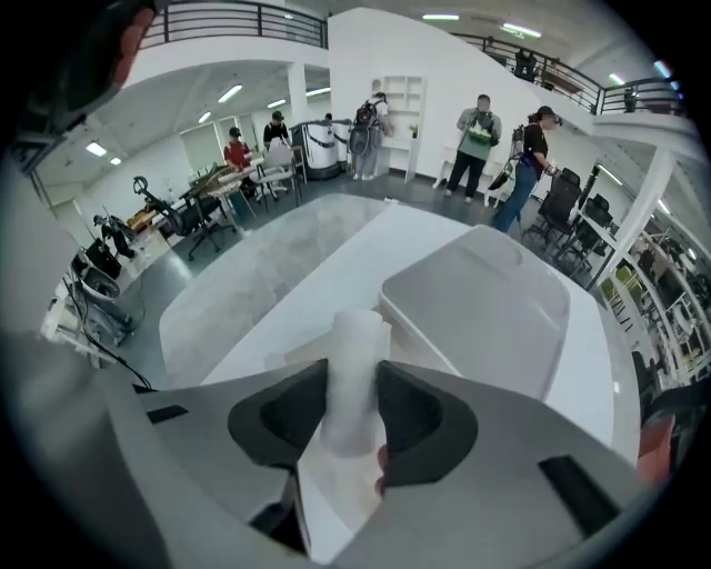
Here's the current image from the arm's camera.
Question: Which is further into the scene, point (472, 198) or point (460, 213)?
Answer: My answer is point (472, 198).

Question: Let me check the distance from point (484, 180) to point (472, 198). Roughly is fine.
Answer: Just about 0.6 metres.

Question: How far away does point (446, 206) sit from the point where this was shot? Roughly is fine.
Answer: It's about 1.9 metres away.

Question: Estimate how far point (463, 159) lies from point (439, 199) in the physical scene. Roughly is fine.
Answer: The distance is about 0.7 metres.

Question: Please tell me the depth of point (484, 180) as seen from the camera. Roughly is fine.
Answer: It's 2.1 metres away.

